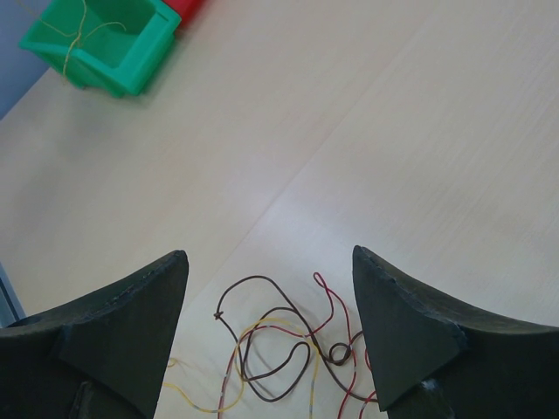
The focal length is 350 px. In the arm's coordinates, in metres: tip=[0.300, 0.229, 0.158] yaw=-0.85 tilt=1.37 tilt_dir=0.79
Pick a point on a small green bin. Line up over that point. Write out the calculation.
Small green bin: pixel (101, 69)
Spot straight below the gripper: (334, 313)
Error right in the image ≈ -0.232 m
Error up in the image ≈ 0.278 m
Image right, in the arm's axes = (cos(yaw), sin(yaw)) = (cos(-0.85), sin(-0.85)) = (0.660, -0.751)
Image up, in the arm's axes = (-sin(yaw), cos(yaw)) = (0.751, 0.660)
Move = error right · image right + error up · image up = -0.232 · (0.660, -0.751) + 0.278 · (0.751, 0.660) = (0.056, 0.358) m
Target = tip + move = (0.300, 0.229) + (0.056, 0.358) = (0.356, 0.587) m
Distance to move = √(0.056² + 0.358²) = 0.362 m
Lined up before the move (within 0.02 m)? 0.362 ≥ 0.02, so no
